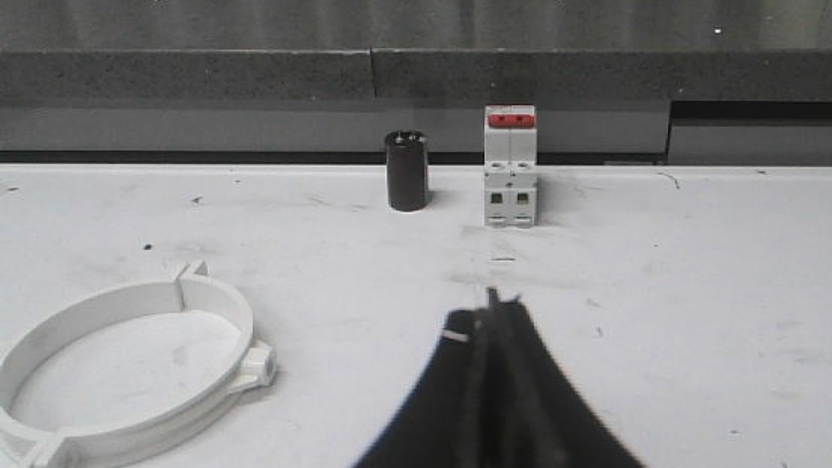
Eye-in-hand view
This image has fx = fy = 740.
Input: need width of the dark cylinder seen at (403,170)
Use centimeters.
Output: 2.8
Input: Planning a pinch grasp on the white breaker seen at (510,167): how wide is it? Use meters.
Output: 0.034
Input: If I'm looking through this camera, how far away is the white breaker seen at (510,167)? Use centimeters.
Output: 48.9
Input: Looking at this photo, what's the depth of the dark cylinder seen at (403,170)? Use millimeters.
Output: 511
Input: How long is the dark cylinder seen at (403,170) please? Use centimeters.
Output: 5.7
